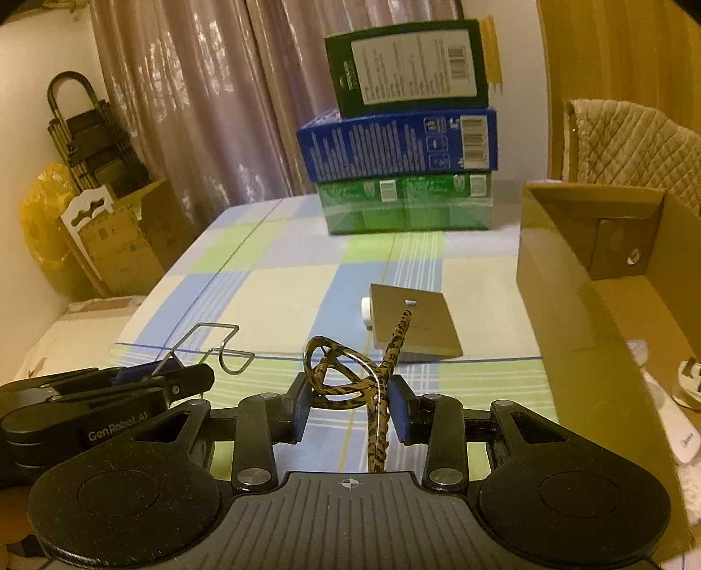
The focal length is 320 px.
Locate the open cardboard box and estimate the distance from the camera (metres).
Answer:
(587,316), 0.170 metres

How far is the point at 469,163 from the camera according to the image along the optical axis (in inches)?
15.81

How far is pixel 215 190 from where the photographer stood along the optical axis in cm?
162.9

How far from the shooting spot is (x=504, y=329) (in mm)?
319

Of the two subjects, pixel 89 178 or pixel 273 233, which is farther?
pixel 89 178

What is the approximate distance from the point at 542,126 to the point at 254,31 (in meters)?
1.25

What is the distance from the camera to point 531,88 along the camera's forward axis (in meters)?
0.54

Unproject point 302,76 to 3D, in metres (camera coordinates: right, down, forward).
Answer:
(-0.205, -0.981, 1.165)

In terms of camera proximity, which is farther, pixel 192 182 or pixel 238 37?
pixel 192 182

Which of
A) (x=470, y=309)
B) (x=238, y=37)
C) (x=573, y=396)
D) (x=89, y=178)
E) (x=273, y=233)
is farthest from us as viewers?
(x=89, y=178)

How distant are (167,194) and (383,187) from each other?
1034 millimetres

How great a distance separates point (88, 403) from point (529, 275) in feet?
1.22

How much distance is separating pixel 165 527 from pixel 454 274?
40.8 centimetres

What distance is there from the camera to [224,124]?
4.484 feet

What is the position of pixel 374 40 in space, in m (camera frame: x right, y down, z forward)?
(0.031, -0.333, 0.317)

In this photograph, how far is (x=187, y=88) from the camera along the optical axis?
123.8 centimetres

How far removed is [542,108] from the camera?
0.51 meters

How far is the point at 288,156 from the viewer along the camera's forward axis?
139.2 centimetres
